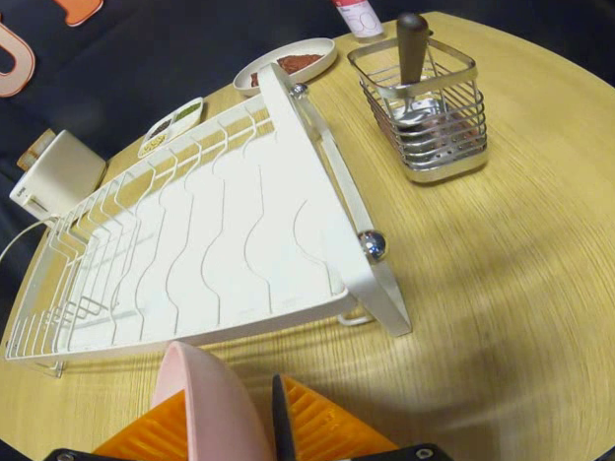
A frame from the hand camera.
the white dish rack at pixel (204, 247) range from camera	287 mm.
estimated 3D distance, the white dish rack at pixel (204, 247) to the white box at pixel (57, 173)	454 mm.
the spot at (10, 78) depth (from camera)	489 mm.
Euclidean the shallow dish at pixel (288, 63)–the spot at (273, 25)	199 mm.
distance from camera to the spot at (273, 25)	570 mm.
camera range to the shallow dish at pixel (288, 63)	497 mm.
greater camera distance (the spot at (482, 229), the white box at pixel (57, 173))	The white box at pixel (57, 173).
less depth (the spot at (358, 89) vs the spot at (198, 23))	The spot at (358, 89).
